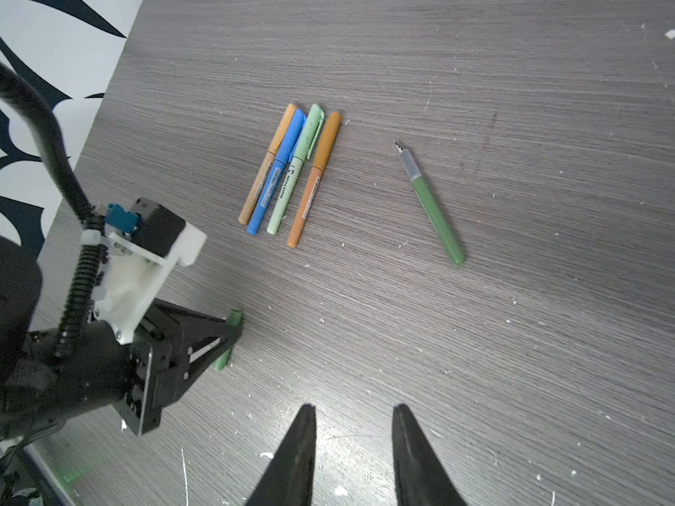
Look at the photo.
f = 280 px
(1) If every pixel's x is replaced by image width minus x, does the blue pen @ (299,118) then sit to the left or right of the dark green pen @ (417,180)?
A) right
B) left
Solution: A
(2) If the gripper were lined up over the dark green pen @ (417,180) but meant to reach the blue pen @ (299,118), which way should it shift in the image, left or right?
A) left
B) right
Solution: A
